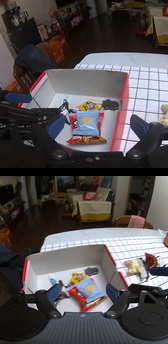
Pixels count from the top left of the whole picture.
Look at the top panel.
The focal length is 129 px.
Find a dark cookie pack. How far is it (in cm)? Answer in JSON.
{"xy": [110, 104], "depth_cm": 38.7}
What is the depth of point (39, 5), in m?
2.272
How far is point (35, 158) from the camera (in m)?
0.048
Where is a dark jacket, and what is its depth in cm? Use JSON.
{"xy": [31, 60], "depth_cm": 80.1}
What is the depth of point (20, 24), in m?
1.657
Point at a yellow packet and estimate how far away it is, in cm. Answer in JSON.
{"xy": [88, 106], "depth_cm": 37.2}
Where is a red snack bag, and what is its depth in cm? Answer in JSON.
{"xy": [86, 138], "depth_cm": 29.1}
